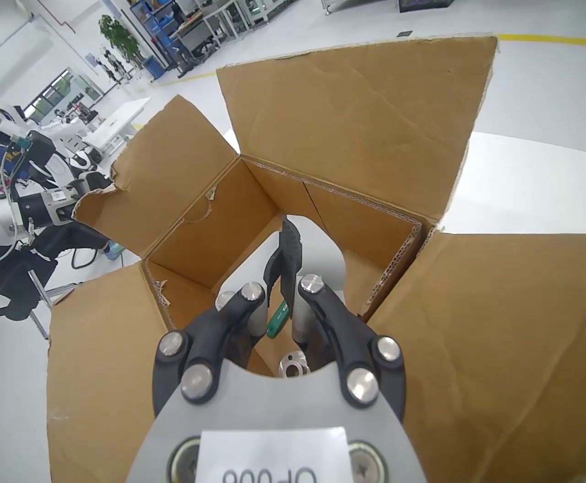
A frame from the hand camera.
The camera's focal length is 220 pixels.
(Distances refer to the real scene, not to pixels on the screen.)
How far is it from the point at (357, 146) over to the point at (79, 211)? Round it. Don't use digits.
Fourteen inches.
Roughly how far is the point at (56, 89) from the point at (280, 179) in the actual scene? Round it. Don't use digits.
Three hundred inches.
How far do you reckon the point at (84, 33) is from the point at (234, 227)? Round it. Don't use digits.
Two hundred ninety-four inches.
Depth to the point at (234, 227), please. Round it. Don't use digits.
Sixteen inches.
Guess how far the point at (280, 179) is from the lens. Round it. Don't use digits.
Thirteen inches.
